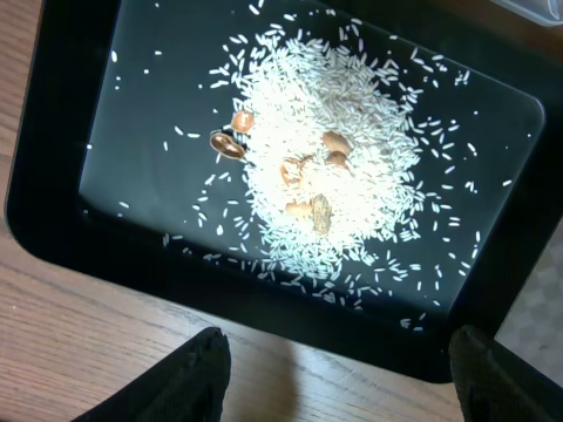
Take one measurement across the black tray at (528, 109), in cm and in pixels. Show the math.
Actual size ≈ 27.4 cm
Opposite edges: (32, 68), (550, 233)
Size in pixels = √((550 - 32)² + (233 - 68)²) = 544 px
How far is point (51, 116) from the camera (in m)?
0.194
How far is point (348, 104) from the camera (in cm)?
21.3
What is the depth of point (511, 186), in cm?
23.6
